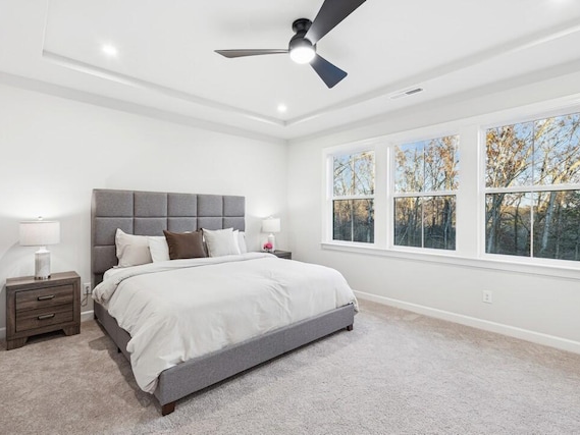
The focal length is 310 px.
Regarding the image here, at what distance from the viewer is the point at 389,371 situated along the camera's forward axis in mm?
2435

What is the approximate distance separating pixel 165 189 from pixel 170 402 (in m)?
2.82

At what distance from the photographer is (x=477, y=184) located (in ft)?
11.2

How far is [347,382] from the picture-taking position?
2.27 meters

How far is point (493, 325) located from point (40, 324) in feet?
14.5

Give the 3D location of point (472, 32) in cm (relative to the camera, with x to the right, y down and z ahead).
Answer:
(144, -146, 247)

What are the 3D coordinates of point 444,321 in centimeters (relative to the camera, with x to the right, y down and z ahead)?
(175, 118, 354)

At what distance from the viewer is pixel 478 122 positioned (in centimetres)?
336

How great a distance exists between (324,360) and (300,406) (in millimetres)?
652

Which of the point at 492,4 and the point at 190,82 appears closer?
the point at 492,4

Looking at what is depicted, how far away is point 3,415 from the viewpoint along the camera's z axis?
1844 millimetres

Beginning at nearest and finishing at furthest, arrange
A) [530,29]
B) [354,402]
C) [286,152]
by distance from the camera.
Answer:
[354,402], [530,29], [286,152]

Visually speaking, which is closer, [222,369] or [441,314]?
[222,369]

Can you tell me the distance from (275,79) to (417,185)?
7.23 feet

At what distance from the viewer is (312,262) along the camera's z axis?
514 centimetres

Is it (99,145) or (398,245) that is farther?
(398,245)

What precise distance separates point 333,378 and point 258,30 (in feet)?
9.00

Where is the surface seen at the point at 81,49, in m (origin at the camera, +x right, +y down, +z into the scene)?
(-1.82, -1.47, 2.67)

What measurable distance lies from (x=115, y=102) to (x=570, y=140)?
478cm

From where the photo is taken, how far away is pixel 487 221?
134 inches

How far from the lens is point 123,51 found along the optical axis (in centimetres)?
271

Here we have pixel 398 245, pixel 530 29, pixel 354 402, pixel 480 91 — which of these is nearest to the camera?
pixel 354 402

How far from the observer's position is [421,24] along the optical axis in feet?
7.80
